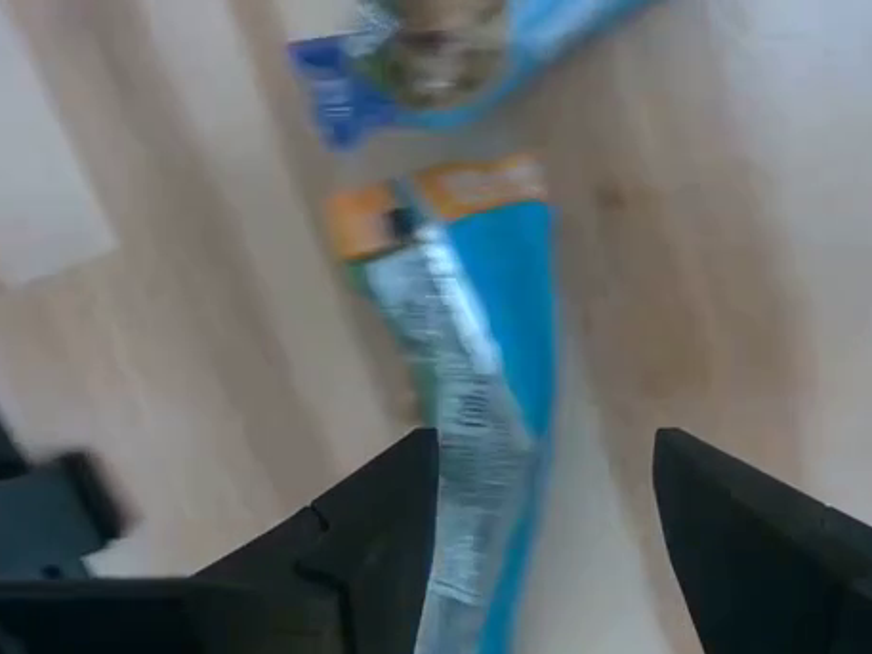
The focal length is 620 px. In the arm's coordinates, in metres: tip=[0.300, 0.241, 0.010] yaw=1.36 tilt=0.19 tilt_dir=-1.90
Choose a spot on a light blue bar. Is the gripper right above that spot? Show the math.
Light blue bar: pixel (472, 412)
Spot straight below the gripper: (549, 453)
Error right in the picture ≈ -0.012 m
Error up in the picture ≈ 0.012 m
Picture right, in the arm's axes = (cos(yaw), sin(yaw)) = (cos(1.36), sin(1.36)) = (0.209, 0.978)
Picture up, in the arm's axes = (-sin(yaw), cos(yaw)) = (-0.978, 0.209)
Move = error right × picture right + error up × picture up = -0.012 × (0.209, 0.978) + 0.012 × (-0.978, 0.209) = (-0.014, -0.009) m
New position = tip + move = (0.300, 0.241) + (-0.014, -0.009) = (0.286, 0.232) m
Length of the move = √((-0.014)² + (-0.009)²) = 0.017 m
Lined up (within 0.02 m)? 0.017 < 0.02, so yes
